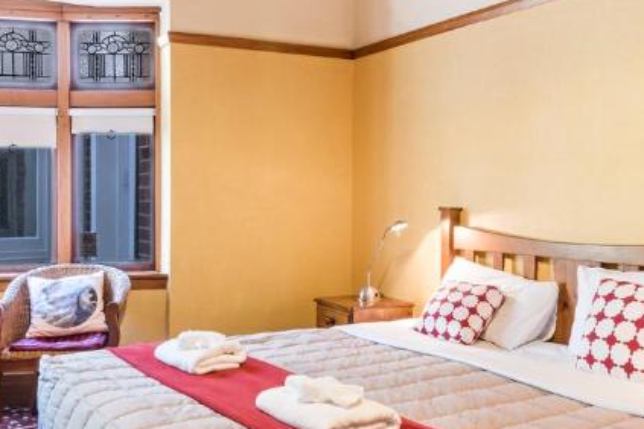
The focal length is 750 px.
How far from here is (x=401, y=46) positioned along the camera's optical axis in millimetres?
4934

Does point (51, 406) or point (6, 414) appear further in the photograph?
point (6, 414)

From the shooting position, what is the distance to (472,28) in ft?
14.3

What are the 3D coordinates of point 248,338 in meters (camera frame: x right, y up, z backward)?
(-0.36, -0.60, -3.60)

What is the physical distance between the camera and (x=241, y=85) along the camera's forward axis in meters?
4.97

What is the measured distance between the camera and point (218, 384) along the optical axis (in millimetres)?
2738

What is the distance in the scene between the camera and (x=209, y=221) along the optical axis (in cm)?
488

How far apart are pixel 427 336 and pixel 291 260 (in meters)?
1.62

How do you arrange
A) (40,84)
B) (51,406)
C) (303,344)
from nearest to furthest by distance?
(51,406), (303,344), (40,84)

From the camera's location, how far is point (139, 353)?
10.6 ft

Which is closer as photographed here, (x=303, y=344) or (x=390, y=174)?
(x=303, y=344)

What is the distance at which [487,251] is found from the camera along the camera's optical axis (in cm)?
425

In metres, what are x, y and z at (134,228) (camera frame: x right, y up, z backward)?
(-1.33, -0.10, -5.18)

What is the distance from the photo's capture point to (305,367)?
10.2ft

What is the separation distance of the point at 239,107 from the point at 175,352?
2.32 m

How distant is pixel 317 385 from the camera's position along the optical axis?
2405 mm

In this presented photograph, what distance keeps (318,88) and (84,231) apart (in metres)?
1.92

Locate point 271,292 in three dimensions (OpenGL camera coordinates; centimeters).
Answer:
(-36, -54, -513)

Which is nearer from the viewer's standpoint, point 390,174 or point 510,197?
point 510,197

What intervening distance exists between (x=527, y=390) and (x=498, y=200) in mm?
1570

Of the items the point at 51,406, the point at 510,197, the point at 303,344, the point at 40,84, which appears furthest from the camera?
the point at 40,84

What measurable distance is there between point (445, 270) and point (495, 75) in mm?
1152

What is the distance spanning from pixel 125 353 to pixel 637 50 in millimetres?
2676
